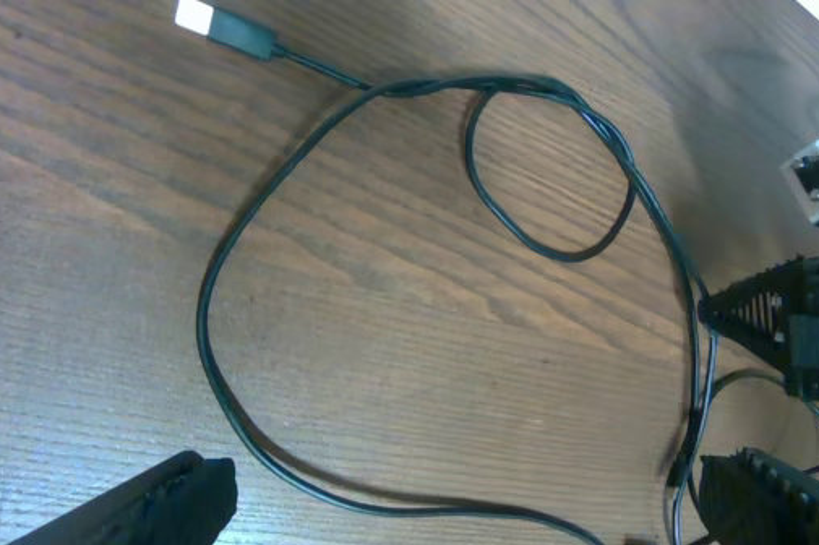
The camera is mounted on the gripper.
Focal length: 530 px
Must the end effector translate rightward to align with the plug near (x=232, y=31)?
No
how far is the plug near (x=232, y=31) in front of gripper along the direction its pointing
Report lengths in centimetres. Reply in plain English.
The fingertips would draw level with the plug near (x=232, y=31) after a forward move of 19.8 centimetres.
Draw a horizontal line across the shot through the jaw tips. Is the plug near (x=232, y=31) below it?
No.
